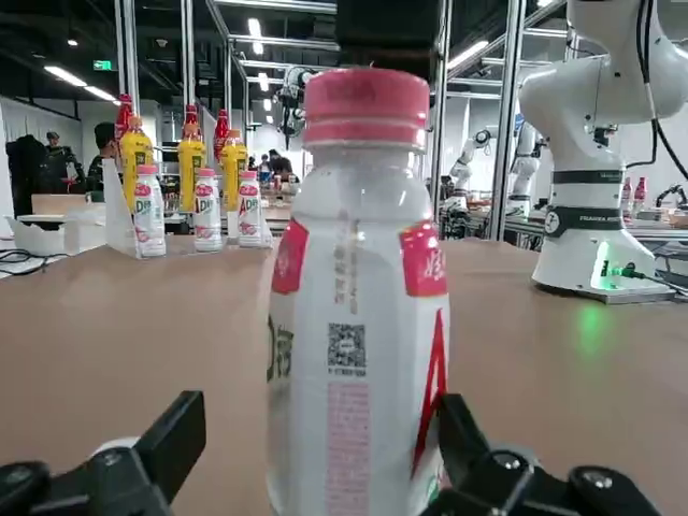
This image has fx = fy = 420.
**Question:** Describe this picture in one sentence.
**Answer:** A white drink bottle with a pink cap stands between dark gripper fingers above a brown tabletop, with more bottles, white robot arms and a few people in the background.

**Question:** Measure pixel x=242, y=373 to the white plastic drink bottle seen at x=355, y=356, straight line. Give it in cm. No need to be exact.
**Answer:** Estimated: 29 centimetres.

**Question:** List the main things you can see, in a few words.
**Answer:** Bottles, gripper fingers, robot arms, table, metal frames, people, ceiling lights

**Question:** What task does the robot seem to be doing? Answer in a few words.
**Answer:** Grasping a drink bottle

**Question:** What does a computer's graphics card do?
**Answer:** It produces the images that are shown on the screen.

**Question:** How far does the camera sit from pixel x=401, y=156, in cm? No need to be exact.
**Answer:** Roughly 12 centimetres.

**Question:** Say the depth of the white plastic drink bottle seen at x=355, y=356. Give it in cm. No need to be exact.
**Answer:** Maybe 12 centimetres.

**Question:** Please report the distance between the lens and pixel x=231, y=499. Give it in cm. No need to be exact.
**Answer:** Approximately 23 centimetres.

